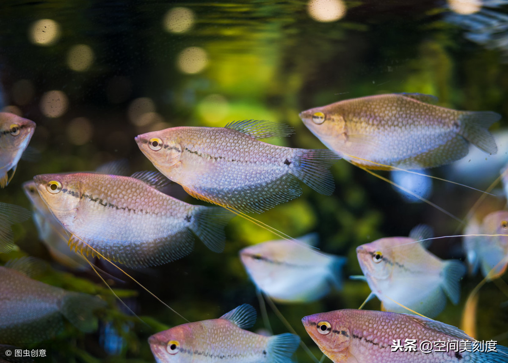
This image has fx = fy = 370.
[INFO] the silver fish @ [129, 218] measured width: 4.7 cm
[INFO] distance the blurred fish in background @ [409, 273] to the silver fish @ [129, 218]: 15.6 cm
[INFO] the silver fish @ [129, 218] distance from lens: 19.2 cm
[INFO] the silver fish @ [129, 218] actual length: 9.7 cm
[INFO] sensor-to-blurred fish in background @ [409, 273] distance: 21.0 cm
